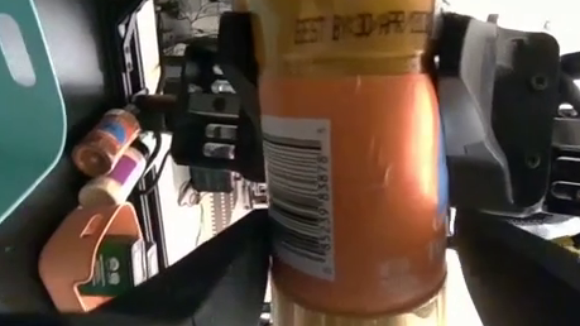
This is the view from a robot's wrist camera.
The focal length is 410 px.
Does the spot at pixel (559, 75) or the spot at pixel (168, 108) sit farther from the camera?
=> the spot at pixel (168, 108)
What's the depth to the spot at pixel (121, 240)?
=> 424 millimetres
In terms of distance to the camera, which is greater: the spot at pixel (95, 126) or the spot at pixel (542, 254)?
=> the spot at pixel (95, 126)
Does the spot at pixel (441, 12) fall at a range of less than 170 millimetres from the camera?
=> yes
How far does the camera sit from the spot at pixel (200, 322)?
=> 63 millimetres
